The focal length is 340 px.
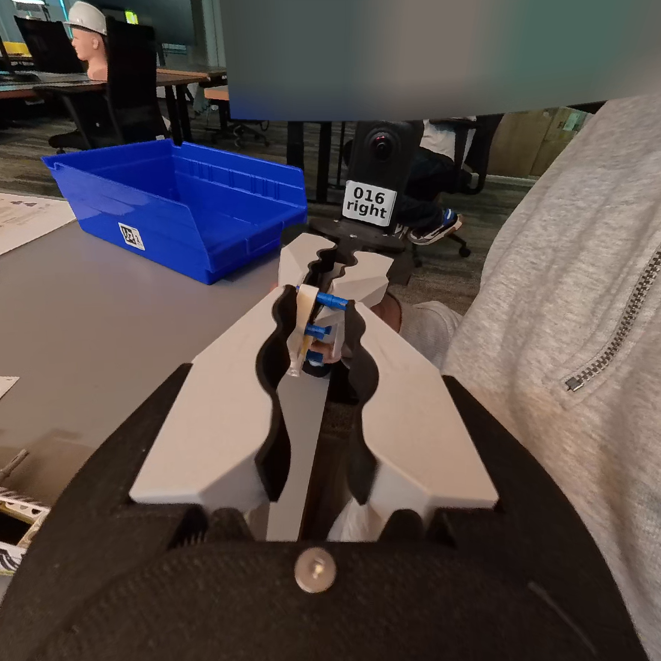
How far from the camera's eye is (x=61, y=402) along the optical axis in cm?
27.7

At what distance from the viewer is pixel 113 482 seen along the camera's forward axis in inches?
2.53

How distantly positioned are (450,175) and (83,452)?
1.966m

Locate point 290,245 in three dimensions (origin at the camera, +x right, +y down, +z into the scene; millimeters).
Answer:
(-25, -53, 210)

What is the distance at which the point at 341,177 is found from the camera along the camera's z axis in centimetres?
302.7

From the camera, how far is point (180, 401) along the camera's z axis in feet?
0.270

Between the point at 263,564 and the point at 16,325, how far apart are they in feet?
1.409

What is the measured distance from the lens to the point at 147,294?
0.405m

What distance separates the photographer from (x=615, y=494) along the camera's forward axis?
11.8cm

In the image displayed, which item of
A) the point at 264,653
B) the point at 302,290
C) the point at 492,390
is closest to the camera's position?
the point at 264,653

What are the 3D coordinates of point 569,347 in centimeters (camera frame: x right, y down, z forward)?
(11.2, 0.7, 16.5)

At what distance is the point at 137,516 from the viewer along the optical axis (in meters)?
0.059

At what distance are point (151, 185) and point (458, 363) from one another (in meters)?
0.603

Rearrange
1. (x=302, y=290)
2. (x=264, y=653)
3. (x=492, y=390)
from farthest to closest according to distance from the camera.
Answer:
1. (x=492, y=390)
2. (x=302, y=290)
3. (x=264, y=653)

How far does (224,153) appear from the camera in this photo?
0.556 m

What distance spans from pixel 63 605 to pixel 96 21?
10.355 ft

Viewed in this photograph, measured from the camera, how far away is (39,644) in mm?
44

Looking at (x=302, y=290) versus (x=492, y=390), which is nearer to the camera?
(x=302, y=290)

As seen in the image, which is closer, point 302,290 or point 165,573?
point 165,573

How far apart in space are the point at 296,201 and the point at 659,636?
1.765 feet

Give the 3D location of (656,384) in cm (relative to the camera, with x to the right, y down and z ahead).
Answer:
(10.5, 1.7, 11.4)

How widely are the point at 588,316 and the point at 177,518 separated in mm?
187

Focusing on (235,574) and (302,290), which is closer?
(235,574)
